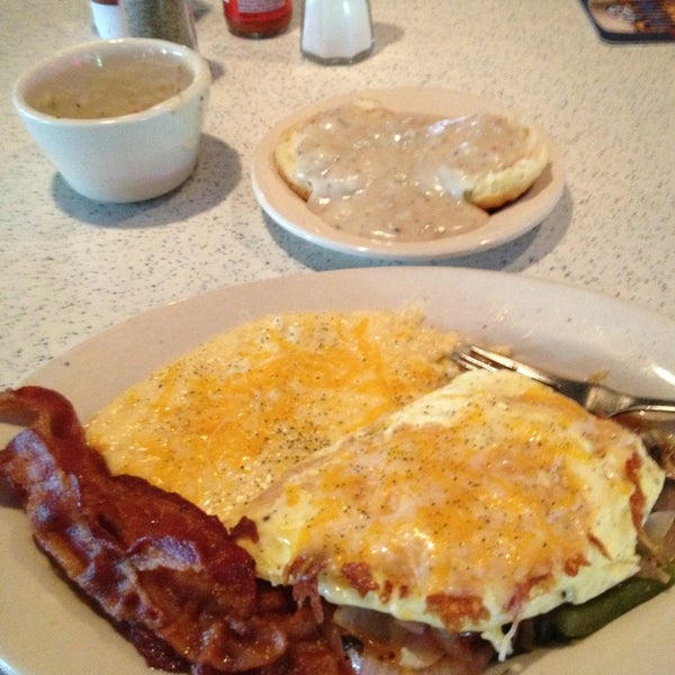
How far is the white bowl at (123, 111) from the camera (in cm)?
52.5
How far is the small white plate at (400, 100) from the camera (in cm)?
49.9
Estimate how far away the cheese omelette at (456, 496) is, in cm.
35.2
